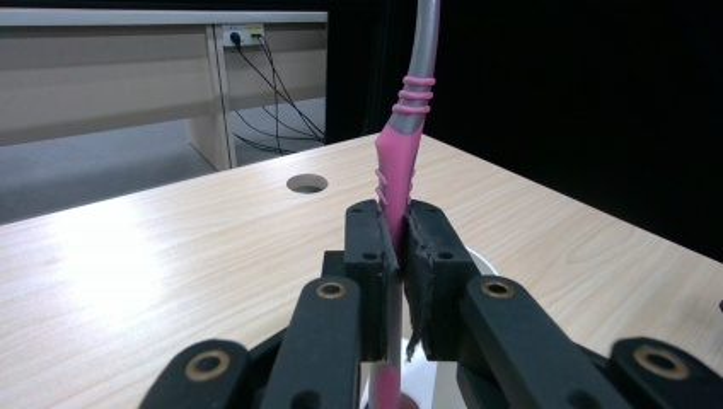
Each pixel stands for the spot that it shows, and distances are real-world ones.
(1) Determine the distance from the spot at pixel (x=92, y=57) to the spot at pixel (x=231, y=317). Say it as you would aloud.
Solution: One hundred thirty-four centimetres
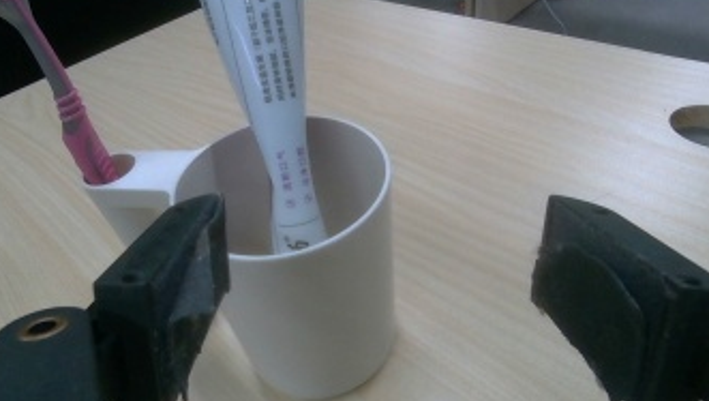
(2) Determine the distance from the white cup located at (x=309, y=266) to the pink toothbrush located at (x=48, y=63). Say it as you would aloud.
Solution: Ten centimetres
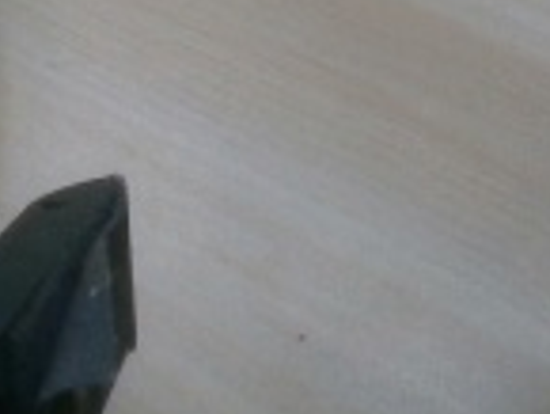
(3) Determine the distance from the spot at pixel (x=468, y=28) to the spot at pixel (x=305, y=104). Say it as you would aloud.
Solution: Four centimetres
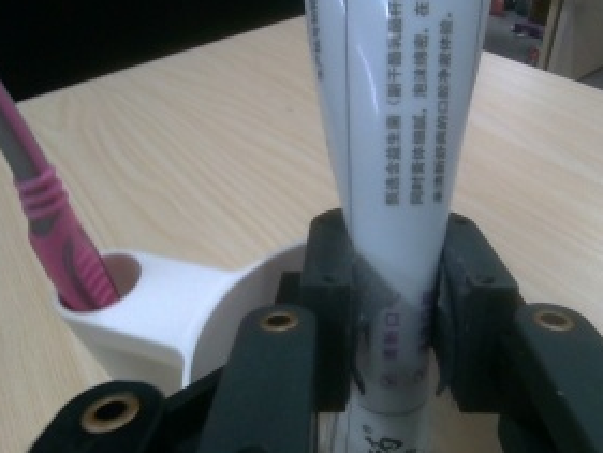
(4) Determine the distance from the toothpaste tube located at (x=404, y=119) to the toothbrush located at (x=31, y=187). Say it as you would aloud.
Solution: Seven centimetres
